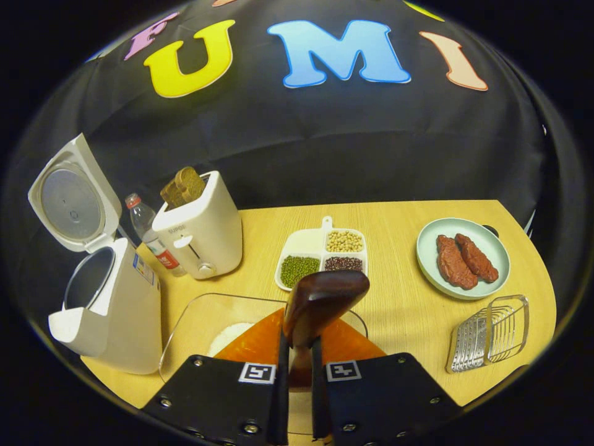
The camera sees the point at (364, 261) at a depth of 12.5 inches.
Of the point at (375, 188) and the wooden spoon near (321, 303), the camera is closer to the wooden spoon near (321, 303).
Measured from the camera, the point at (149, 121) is 16.3 inches away.
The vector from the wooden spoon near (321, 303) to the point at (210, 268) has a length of 12.6 inches.
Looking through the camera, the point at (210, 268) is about 13.2 inches away.
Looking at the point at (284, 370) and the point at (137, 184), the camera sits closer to the point at (284, 370).
